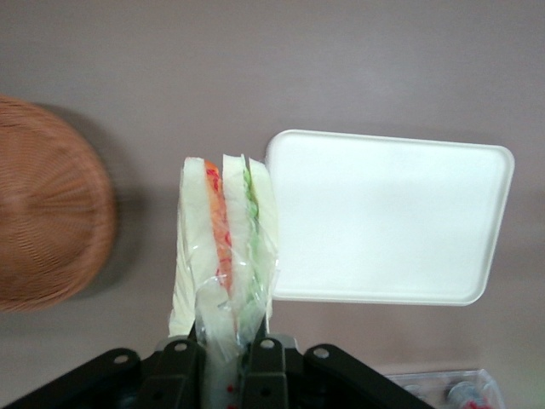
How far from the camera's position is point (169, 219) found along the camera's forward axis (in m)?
0.504

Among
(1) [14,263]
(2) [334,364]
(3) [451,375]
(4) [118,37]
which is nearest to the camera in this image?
(2) [334,364]

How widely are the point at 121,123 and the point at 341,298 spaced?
43.5 centimetres

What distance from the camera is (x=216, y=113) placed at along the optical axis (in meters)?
0.477

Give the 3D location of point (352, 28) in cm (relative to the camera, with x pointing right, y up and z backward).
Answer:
(10.9, 25.4, -46.2)

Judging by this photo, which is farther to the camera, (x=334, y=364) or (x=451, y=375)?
(x=451, y=375)

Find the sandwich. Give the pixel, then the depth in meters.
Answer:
[223,247], 0.166 meters

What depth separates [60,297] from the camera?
469mm

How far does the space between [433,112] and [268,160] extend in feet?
0.844

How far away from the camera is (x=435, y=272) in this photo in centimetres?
54.3

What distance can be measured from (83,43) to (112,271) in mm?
332

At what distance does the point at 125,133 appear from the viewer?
18.72 inches

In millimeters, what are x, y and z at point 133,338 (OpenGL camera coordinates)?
(-234, -214, -543)

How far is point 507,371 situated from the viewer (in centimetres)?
59.0

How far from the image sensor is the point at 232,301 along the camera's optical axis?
147mm

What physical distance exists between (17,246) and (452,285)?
0.683 meters

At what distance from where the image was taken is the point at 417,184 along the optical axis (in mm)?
511

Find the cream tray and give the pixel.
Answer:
[387,217]

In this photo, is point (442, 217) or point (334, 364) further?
point (442, 217)

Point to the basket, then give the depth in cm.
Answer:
(50, 214), 47.7 cm
